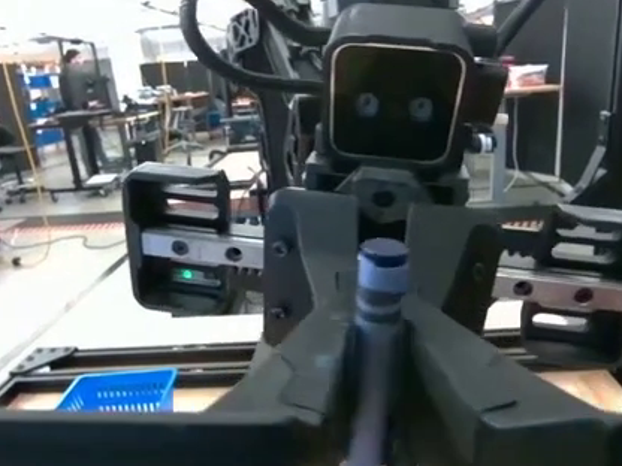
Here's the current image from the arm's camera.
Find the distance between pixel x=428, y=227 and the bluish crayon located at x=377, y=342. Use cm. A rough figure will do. 7 cm
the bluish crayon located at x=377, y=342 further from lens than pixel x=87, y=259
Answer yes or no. No
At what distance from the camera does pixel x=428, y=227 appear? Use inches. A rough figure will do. 6 in
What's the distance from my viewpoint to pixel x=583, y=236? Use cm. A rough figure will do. 16 cm
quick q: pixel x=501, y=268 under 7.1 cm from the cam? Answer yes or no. No
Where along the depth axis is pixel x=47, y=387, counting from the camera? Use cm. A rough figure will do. 62 cm
